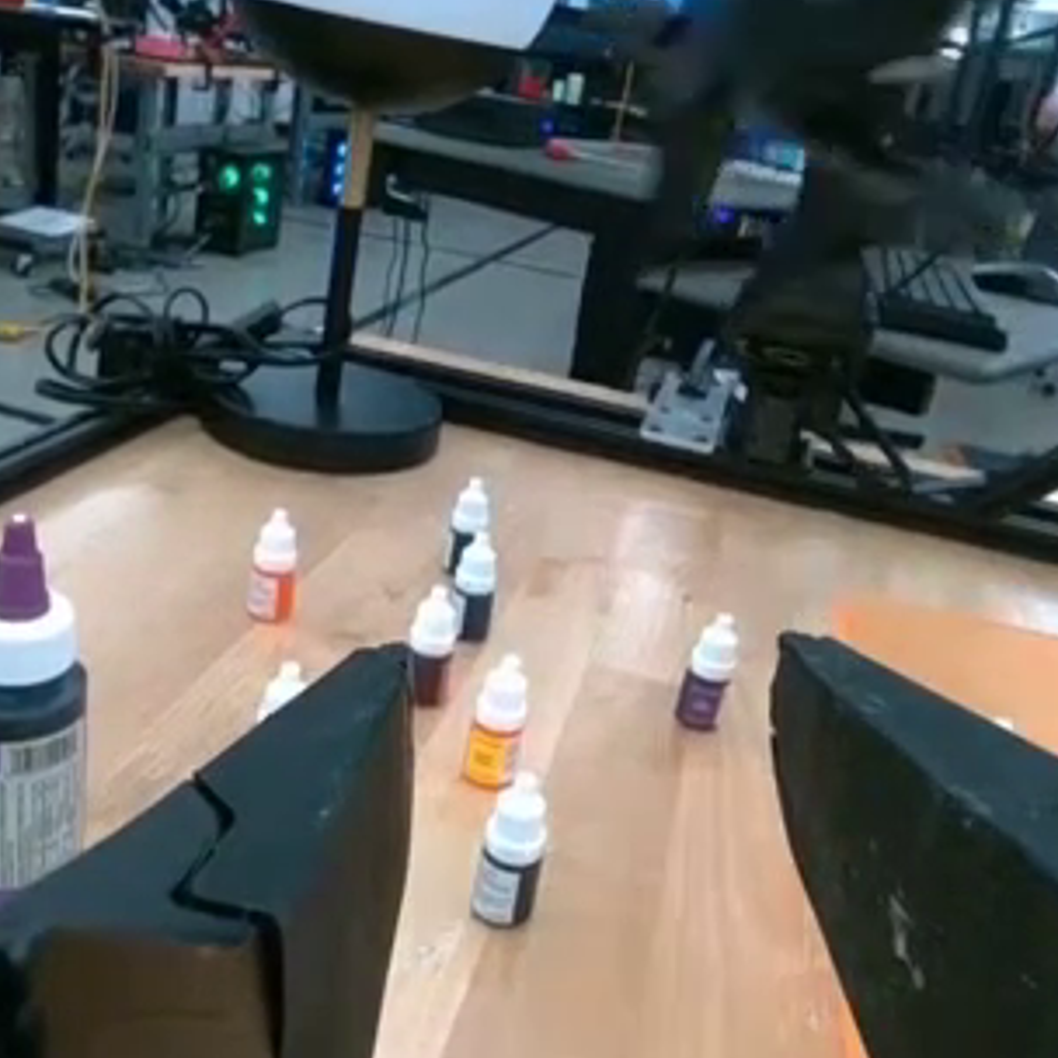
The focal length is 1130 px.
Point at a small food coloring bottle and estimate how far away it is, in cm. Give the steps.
Location: (715, 662)
Endpoints: (689, 728), (729, 617)
Size in the image = sqrt((729 - 689)^2 + (728 - 617)^2) = 118 px
Real size ≈ 4.9 cm
Distance = focal length * real size / size in the image = 1130 * 4.9 / 118 = 46.9 cm
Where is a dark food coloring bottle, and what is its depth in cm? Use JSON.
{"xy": [482, 562], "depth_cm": 49.6}
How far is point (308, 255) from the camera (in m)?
5.018
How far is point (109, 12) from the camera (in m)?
4.181
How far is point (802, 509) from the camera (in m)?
0.734
